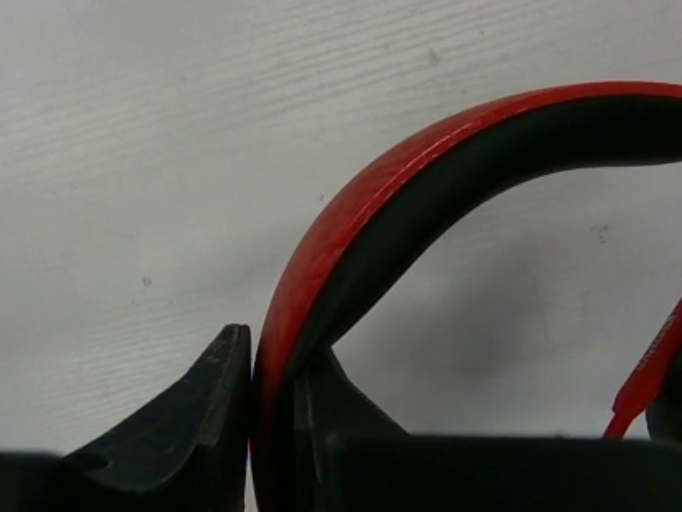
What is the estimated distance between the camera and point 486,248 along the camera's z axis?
29.7cm

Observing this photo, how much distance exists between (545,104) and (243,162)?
0.178 meters

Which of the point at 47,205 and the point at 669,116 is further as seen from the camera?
the point at 47,205

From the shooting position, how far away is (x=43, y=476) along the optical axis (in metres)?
0.038

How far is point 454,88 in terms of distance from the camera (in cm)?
28.7

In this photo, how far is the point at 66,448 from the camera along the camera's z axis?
0.289 m

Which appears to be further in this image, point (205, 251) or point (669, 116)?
point (205, 251)

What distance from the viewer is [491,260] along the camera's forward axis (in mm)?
298

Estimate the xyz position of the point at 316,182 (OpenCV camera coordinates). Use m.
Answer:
(-0.011, -0.032, 0.286)

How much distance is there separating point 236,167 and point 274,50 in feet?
0.172

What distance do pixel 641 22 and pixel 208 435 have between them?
284mm

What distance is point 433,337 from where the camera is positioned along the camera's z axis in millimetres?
300

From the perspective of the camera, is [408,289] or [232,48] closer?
[232,48]

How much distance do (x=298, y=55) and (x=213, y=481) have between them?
0.741 feet

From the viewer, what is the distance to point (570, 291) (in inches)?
11.96

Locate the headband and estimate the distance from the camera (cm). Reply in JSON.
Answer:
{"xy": [428, 170], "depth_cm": 11.9}

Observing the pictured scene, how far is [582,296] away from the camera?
305 mm

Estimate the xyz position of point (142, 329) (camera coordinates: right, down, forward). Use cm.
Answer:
(-9.0, 3.3, 28.6)
